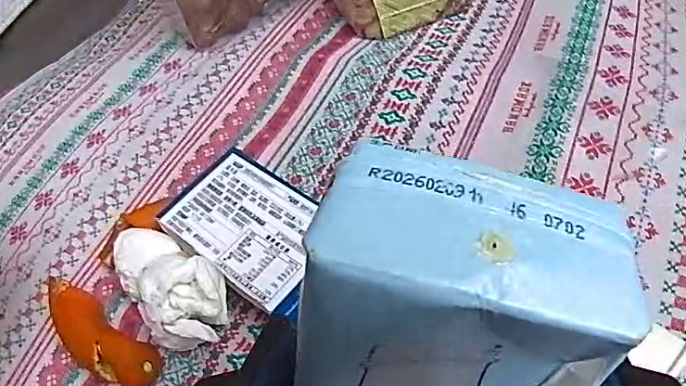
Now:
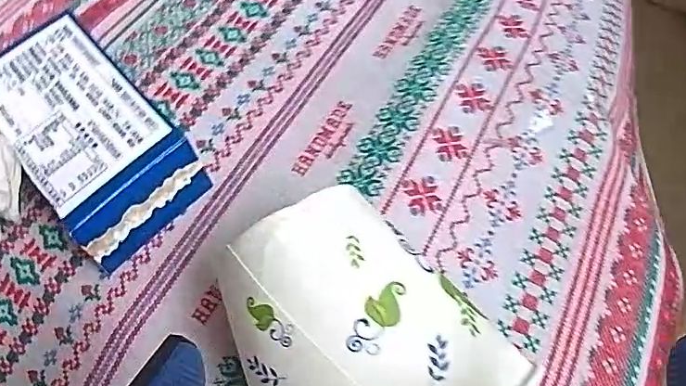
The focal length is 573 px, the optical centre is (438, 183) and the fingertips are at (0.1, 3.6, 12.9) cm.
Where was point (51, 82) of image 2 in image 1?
[235, 207]
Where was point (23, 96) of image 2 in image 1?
[213, 223]
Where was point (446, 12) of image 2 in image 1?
[553, 79]
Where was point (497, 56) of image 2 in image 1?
[606, 105]
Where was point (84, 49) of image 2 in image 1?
[257, 177]
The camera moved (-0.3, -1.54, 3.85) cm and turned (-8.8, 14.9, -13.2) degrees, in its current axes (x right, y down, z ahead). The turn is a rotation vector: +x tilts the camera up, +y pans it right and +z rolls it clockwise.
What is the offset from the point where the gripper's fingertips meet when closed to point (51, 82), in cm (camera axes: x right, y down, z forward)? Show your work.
Same point in image 1: (235, 207)
Lens distortion: too large to triangulate
Depth by eye ≈ 18.3 cm
Right of the camera ≈ -15.1 cm
Down from the camera ≈ -3.9 cm
From the fingertips = (right, down, depth) − fingertips = (-15.1, -3.9, 18.3) − (0.1, 3.6, 12.9) = (-15.2, -7.5, 5.4) cm
Between the fingers? no
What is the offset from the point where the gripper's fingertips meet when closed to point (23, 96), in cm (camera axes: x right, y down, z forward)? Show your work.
Same point in image 1: (213, 223)
Lens distortion: too large to triangulate
Depth by eye ≈ 17.5 cm
Right of the camera ≈ -15.9 cm
Down from the camera ≈ -3.3 cm
From the fingertips = (right, down, depth) − fingertips = (-15.9, -3.3, 17.5) − (0.1, 3.6, 12.9) = (-16.0, -6.9, 4.6) cm
Between the fingers? no
